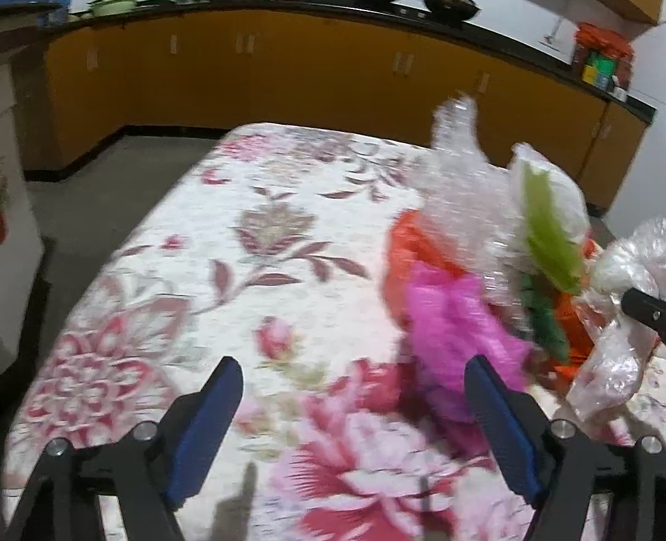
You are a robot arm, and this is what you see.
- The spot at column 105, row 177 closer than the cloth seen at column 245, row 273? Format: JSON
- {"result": false}
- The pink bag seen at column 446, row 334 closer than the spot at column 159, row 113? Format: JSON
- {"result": true}
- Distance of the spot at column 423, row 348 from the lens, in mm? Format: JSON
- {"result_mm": 158}
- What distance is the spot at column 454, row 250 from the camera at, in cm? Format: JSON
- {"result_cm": 20}
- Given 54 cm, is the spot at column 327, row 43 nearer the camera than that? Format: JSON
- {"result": false}
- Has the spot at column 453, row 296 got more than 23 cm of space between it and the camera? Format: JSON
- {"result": false}
